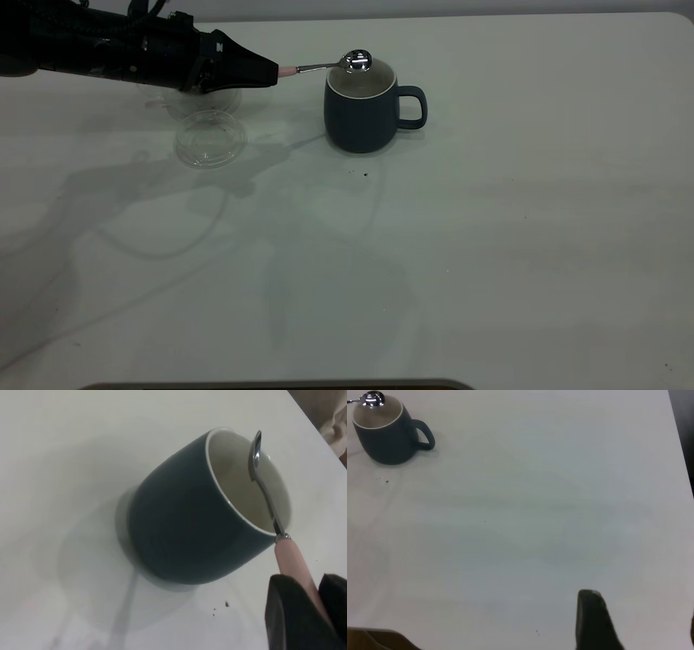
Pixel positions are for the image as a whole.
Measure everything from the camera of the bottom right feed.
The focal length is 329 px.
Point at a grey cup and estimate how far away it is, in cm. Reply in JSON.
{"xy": [385, 436], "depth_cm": 52.0}
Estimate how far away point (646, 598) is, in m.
0.475
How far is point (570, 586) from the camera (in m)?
0.483
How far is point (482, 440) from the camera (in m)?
0.613
